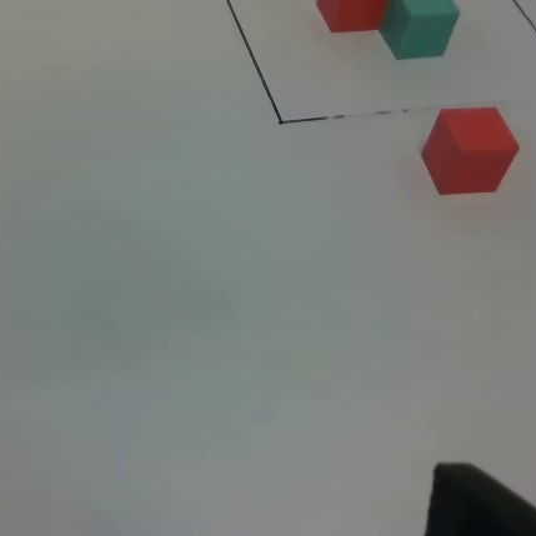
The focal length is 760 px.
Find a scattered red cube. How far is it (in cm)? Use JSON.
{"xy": [470, 150], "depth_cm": 47.5}
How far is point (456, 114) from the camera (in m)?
0.498
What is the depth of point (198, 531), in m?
0.361
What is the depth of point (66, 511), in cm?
36.4
